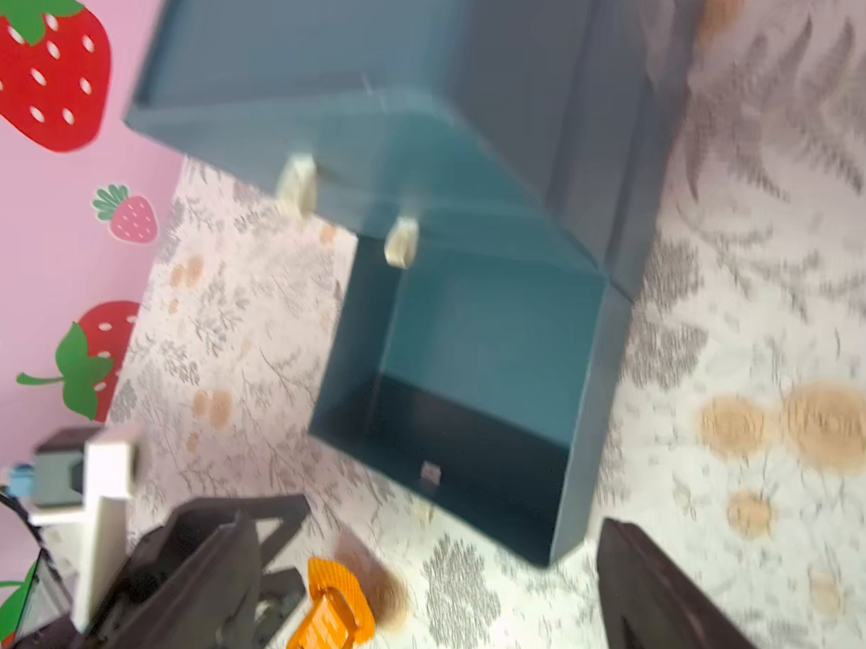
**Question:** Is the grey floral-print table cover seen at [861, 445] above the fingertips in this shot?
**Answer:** yes

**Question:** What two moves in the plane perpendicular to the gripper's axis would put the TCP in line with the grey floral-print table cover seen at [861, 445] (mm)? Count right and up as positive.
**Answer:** [202, -74]

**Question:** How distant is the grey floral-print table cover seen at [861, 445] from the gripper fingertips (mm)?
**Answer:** 240

